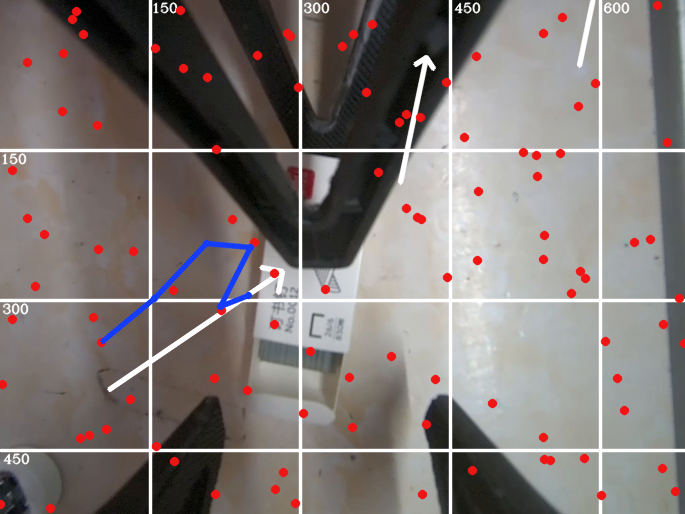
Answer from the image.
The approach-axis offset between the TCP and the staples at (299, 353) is 16 mm.
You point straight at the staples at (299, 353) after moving 8 mm left and 8 mm up.
